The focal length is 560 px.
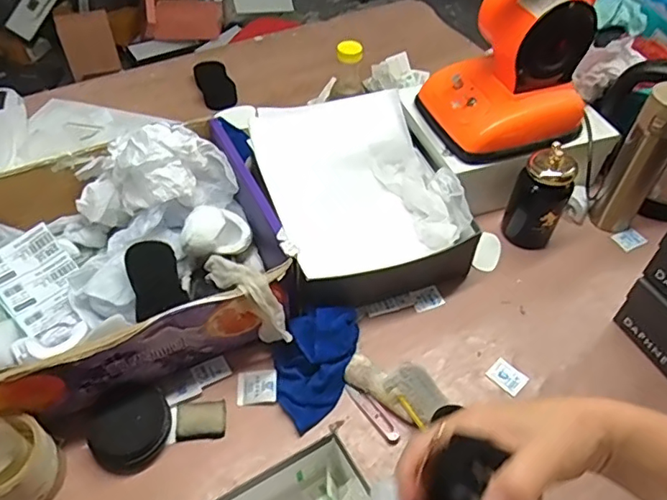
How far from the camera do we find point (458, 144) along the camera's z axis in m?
0.812

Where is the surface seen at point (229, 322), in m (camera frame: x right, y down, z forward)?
(-0.126, 0.088, 0.676)

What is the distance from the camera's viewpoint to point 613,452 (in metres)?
0.352

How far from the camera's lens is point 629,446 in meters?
0.352

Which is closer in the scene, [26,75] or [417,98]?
[417,98]

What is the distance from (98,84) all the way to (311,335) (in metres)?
0.760

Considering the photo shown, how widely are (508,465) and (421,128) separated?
637 millimetres

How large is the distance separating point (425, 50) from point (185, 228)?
776 mm

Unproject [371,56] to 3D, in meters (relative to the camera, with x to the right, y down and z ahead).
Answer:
(0.084, -0.432, 1.241)

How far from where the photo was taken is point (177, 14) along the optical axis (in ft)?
7.465

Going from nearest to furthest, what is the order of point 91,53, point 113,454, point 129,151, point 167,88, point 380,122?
point 113,454, point 129,151, point 380,122, point 167,88, point 91,53

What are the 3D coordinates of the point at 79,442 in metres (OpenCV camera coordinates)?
(-0.300, 0.227, 0.657)

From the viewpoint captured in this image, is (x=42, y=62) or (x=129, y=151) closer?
(x=129, y=151)

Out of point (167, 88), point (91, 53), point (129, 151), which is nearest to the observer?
point (129, 151)

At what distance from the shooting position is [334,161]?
2.816ft

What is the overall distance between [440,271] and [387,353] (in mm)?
154

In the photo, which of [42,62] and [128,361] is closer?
[128,361]

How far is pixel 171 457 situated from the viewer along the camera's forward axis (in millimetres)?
646

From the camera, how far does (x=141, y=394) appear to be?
2.168 ft

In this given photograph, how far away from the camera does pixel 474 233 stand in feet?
2.514

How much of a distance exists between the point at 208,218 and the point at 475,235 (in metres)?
0.365

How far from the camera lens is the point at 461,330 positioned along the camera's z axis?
2.524ft

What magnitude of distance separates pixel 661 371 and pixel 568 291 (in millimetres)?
155
